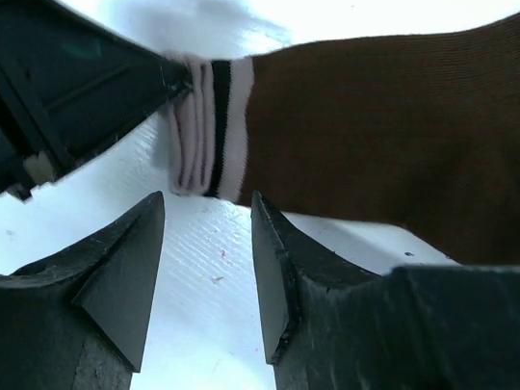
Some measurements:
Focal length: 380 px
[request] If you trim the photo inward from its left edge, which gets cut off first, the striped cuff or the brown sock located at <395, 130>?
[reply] The striped cuff.
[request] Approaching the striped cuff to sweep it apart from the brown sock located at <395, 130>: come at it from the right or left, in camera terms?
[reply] Right.
